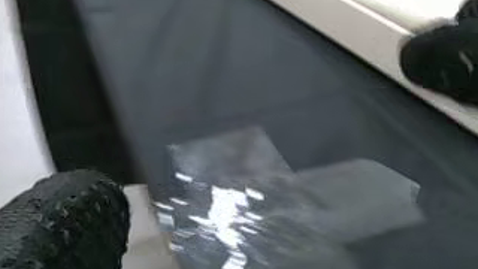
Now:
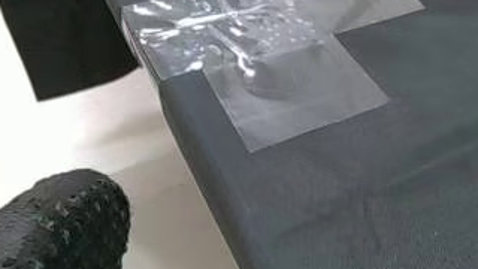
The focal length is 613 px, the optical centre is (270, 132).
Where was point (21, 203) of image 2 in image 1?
on the gripper
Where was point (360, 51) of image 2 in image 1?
[364, 263]
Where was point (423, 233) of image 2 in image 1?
out of view
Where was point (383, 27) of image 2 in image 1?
[386, 239]
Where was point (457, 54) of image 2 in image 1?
out of view
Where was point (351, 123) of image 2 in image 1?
out of view
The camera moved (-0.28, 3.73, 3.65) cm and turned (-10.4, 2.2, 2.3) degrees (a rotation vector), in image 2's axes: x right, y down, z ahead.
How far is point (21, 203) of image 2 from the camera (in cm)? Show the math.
Same point in image 1: it moves with the camera, so can't triangulate
Estimated depth ≈ 8.2 cm
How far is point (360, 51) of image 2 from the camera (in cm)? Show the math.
Same point in image 1: (364, 263)
Lens distortion: small
Corrected for the turn = (364, 263) rotated by (10.4, -2.2, -2.3) degrees = (341, 146)
Parallax in y = 146 - 51 = 95 px
Pixels from centre = 146 - 132 = 14 px
Depth = (focal length * move down - pixels from centre * move ahead) / parallax = (613 * 3.73 - 14 * 3.65) / 95 = (2286.49 - 51.1) / 95 = 2235.39 / 95 = 23.5 cm
